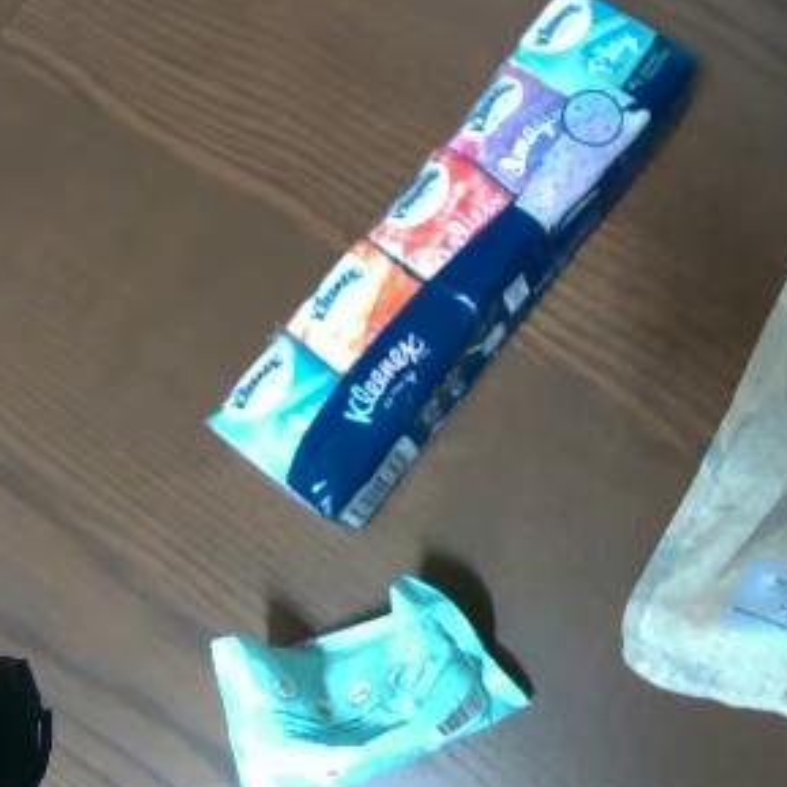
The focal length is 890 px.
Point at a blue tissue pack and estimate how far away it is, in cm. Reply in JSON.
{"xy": [486, 230], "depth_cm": 38.5}
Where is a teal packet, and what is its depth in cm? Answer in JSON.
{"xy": [344, 701], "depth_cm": 37.9}
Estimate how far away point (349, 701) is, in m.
0.38
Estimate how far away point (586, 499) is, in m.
0.41
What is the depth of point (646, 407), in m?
0.42
